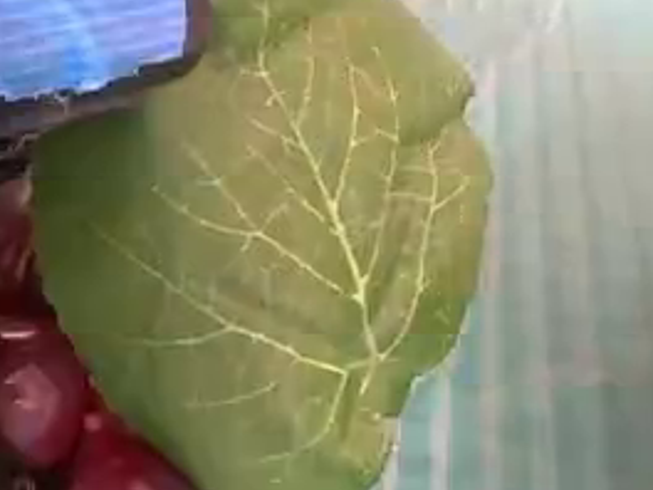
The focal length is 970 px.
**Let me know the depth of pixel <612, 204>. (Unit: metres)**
It's 0.248 metres away.

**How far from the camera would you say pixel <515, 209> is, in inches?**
9.7 inches, roughly.

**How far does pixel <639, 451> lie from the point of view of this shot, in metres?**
It's about 0.195 metres away.

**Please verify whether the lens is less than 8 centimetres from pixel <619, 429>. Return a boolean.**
false

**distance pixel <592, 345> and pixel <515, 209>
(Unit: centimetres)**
It comes to 4.5 centimetres.

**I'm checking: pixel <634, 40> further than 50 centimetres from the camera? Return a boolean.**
false

